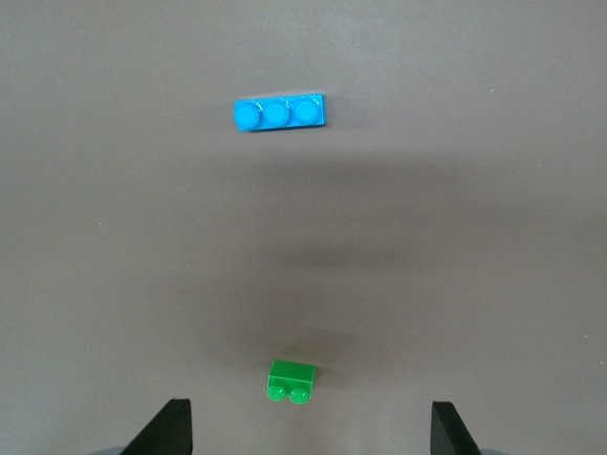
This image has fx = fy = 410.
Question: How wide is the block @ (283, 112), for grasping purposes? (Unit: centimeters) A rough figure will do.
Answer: Just about 3 cm.

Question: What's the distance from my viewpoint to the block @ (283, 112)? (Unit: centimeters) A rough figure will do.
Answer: Approximately 42 cm.

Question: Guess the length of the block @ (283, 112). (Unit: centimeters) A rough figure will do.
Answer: About 9 cm, I think.

